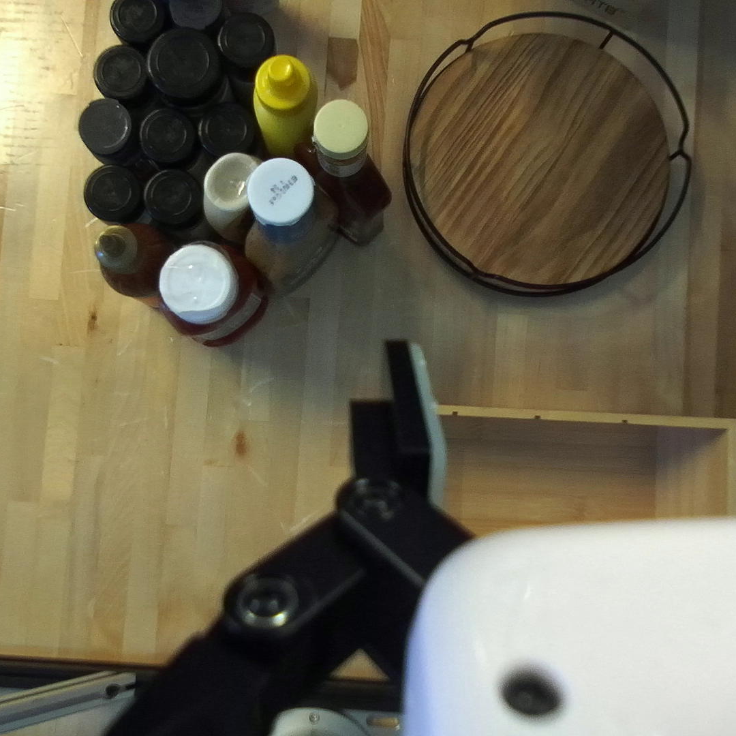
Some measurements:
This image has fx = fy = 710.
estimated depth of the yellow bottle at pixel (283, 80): 19.7 in
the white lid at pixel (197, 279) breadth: 2.2 in
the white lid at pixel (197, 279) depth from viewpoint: 19.4 in
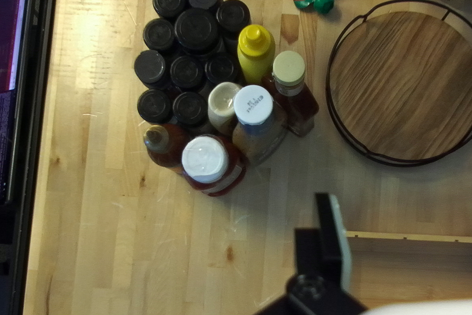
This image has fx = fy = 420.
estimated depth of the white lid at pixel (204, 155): 19.4 in
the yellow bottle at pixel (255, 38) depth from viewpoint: 19.6 in
